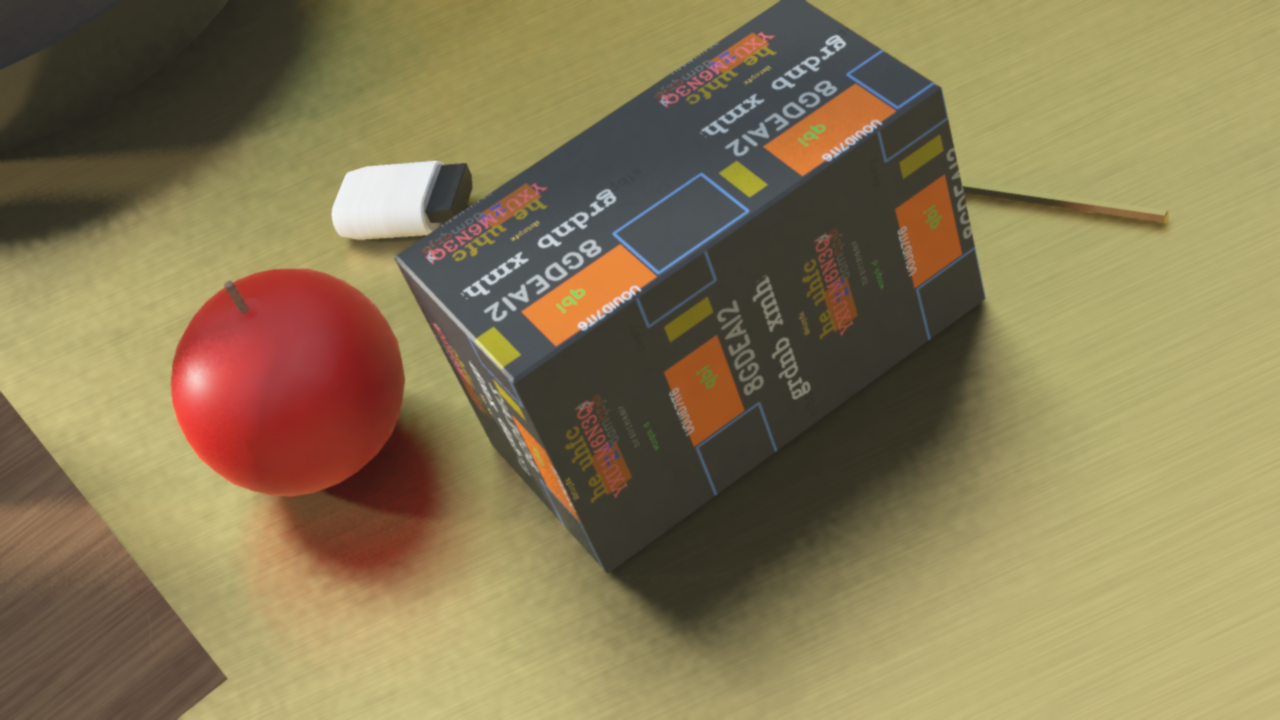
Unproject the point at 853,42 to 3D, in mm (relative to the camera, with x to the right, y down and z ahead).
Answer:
(53, -79, 472)

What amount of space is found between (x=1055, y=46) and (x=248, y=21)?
0.302 m

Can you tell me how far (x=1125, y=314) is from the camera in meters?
0.490

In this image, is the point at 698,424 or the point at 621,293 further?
the point at 698,424

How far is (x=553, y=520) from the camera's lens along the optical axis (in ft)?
1.631

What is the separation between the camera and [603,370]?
440 millimetres

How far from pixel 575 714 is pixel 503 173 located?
8.11 inches

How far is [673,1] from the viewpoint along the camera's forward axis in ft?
2.082

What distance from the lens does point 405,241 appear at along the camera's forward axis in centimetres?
59.0

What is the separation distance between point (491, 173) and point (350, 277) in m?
0.056

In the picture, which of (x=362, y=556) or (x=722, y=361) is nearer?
(x=722, y=361)

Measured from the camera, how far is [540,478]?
479 mm

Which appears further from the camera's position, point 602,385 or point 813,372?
point 813,372

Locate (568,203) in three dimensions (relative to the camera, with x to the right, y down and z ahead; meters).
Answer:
(-0.017, -0.038, 0.462)

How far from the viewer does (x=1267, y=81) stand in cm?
53.3

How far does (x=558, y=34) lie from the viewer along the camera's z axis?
64.0 centimetres

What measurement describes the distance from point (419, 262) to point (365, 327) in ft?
0.156
